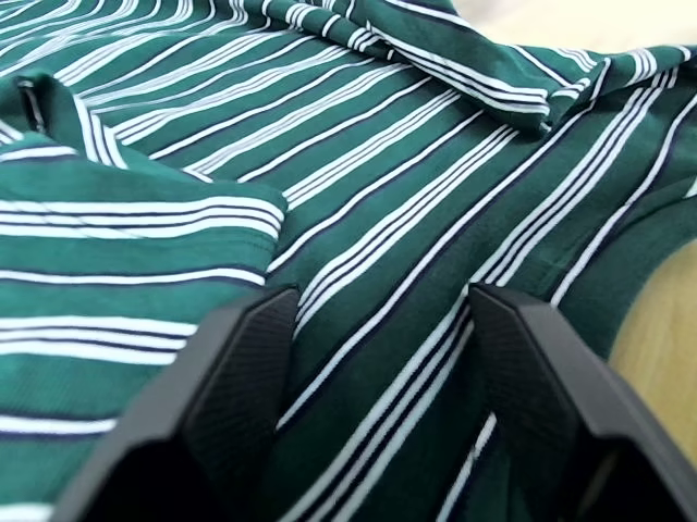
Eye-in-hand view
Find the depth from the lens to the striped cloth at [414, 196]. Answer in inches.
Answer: 4.9 in
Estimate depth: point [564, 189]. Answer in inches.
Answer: 4.8 in
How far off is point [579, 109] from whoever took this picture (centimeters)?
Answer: 14.2 cm
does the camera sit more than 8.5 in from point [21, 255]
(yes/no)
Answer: No
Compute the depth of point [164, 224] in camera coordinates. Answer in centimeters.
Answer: 10.6 cm
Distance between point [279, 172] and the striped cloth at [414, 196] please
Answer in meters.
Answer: 0.054 m
